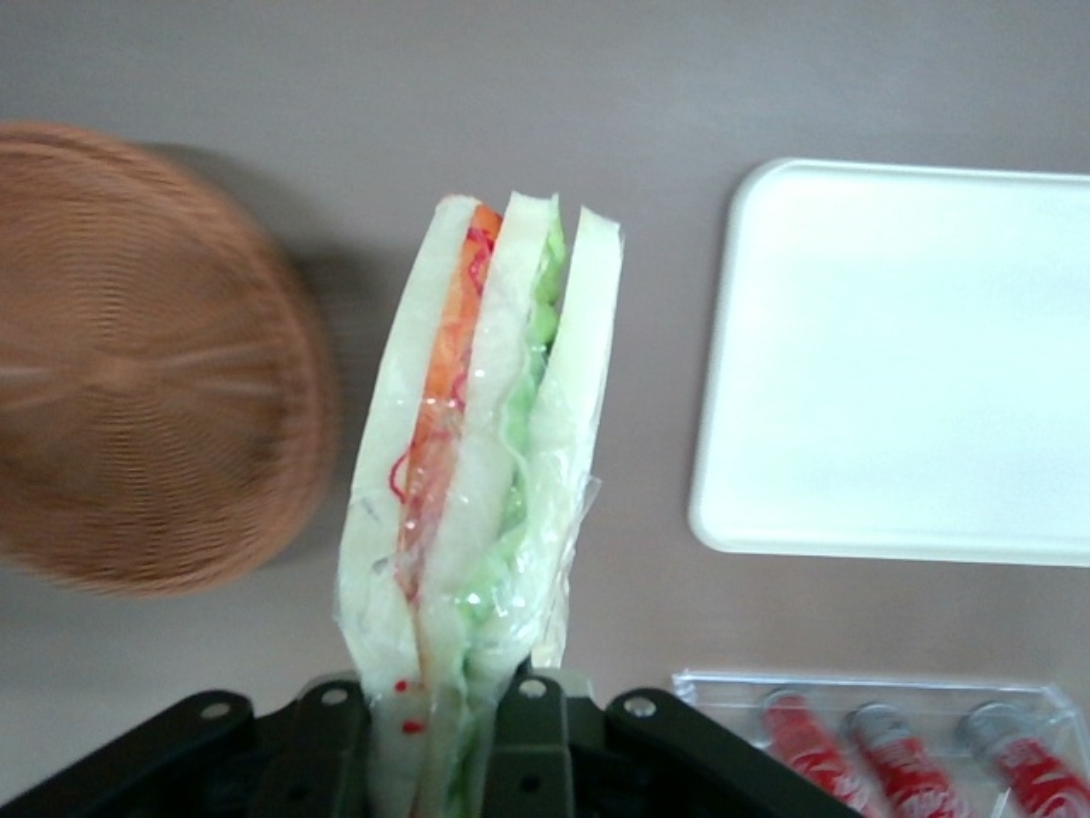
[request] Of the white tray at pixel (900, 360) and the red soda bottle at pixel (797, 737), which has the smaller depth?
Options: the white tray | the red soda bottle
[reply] the white tray
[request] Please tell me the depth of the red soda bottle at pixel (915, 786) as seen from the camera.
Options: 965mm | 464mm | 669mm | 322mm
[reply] 464mm
